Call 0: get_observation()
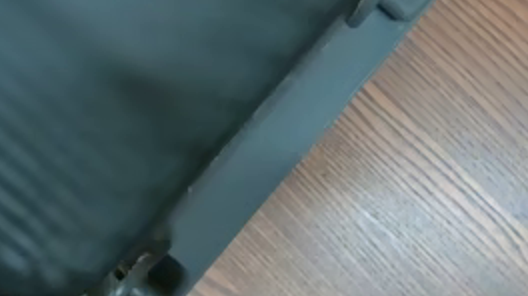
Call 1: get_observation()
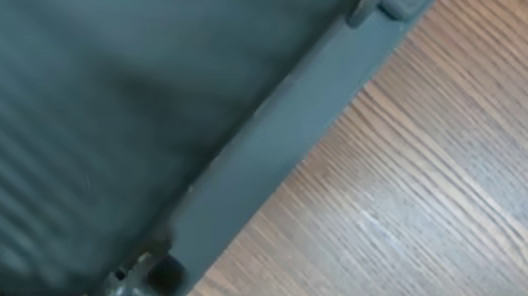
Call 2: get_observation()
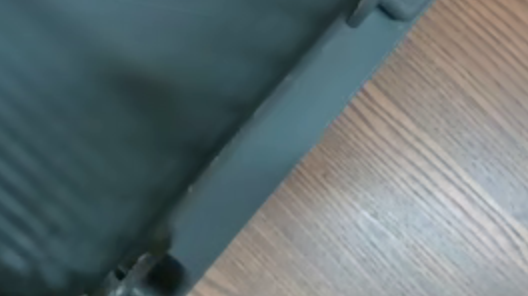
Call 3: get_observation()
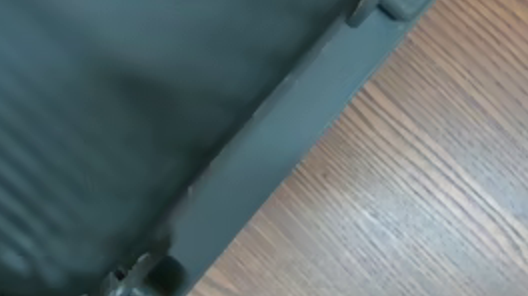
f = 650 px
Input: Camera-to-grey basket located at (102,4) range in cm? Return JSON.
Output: {"result_cm": 40.8}
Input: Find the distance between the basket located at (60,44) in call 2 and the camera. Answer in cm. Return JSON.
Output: {"result_cm": 41.0}
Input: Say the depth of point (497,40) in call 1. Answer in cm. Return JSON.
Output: {"result_cm": 43.4}
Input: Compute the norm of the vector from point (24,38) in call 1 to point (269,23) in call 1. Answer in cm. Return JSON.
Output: {"result_cm": 14.8}
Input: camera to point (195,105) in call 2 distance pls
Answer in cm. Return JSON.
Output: {"result_cm": 40.9}
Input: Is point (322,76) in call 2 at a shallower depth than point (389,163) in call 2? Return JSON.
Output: {"result": true}
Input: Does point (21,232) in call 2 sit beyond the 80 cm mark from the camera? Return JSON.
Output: {"result": false}
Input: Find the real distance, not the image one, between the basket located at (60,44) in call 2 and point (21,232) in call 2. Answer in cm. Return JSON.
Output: {"result_cm": 11.6}
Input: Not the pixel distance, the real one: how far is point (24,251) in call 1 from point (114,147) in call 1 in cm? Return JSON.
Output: {"result_cm": 8.2}
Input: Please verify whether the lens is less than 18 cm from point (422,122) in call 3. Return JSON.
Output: {"result": false}
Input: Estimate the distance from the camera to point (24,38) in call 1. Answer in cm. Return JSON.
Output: {"result_cm": 41.1}
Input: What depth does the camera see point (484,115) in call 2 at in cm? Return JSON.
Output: {"result_cm": 43.5}
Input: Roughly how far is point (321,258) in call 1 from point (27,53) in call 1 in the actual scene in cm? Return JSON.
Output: {"result_cm": 22.7}
